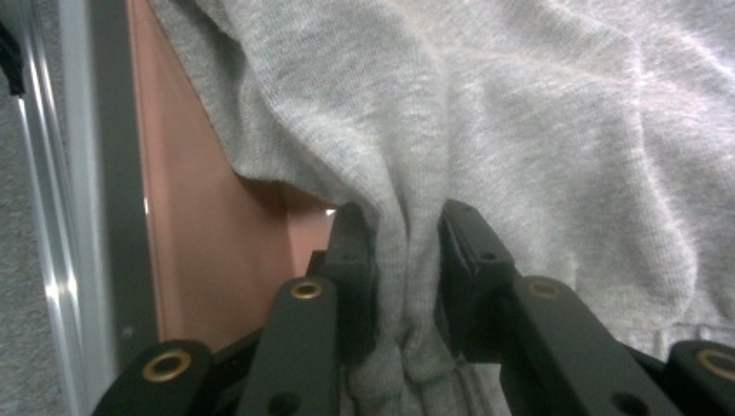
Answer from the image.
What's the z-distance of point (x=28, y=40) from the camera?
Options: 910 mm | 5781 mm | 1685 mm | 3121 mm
910 mm
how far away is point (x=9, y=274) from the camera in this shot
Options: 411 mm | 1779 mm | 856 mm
856 mm
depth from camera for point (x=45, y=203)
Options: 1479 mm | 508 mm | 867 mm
867 mm
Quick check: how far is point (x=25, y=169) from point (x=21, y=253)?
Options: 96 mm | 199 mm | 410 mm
199 mm
